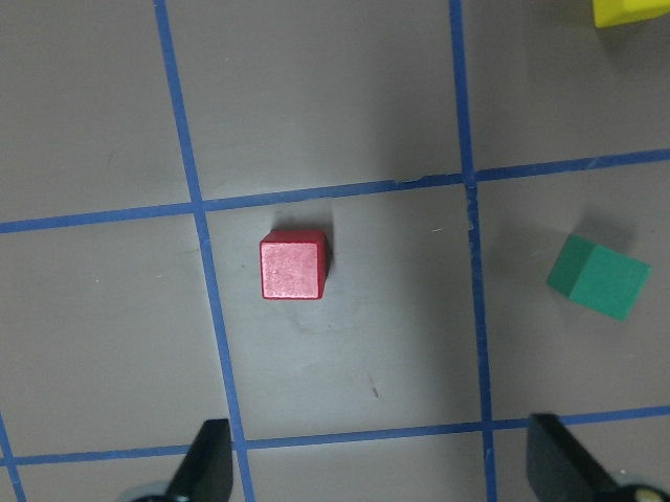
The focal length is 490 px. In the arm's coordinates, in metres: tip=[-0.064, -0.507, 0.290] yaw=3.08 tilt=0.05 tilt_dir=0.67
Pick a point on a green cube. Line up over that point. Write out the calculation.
Green cube: pixel (599, 277)
Where the gripper would land: (364, 271)
Error right in the picture ~ 0.183 m
Error up in the picture ~ 0.003 m
Picture right, in the arm's axes = (cos(yaw), sin(yaw)) = (cos(3.08), sin(3.08)) = (-0.998, 0.062)
Picture up, in the arm's axes = (-sin(yaw), cos(yaw)) = (-0.062, -0.998)
Move = error right * picture right + error up * picture up = 0.183 * (-0.998, 0.062) + 0.003 * (-0.062, -0.998) = (-0.183, 0.008) m
Target = tip + move = (-0.064, -0.507) + (-0.183, 0.008) = (-0.247, -0.499) m
Distance to move = sqrt((-0.183)**2 + 0.008**2) = 0.183 m
Lined up already (within 0.02 m)? 0.183 >= 0.02, so no
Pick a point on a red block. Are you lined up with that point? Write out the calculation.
Red block: pixel (294, 256)
Where the gripper would land: (364, 271)
Error right in the picture ~ -0.056 m
Error up in the picture ~ 0.024 m
Picture right, in the arm's axes = (cos(yaw), sin(yaw)) = (cos(3.08), sin(3.08)) = (-0.998, 0.062)
Picture up, in the arm's axes = (-sin(yaw), cos(yaw)) = (-0.062, -0.998)
Move = error right * picture right + error up * picture up = -0.056 * (-0.998, 0.062) + 0.024 * (-0.062, -0.998) = (0.054, -0.027) m
Target = tip + move = (-0.064, -0.507) + (0.054, -0.027) = (-0.010, -0.534) m
Distance to move = sqrt(0.054**2 + (-0.027)**2) = 0.060 m
Lined up (within 0.02 m)? 0.060 >= 0.02, so no
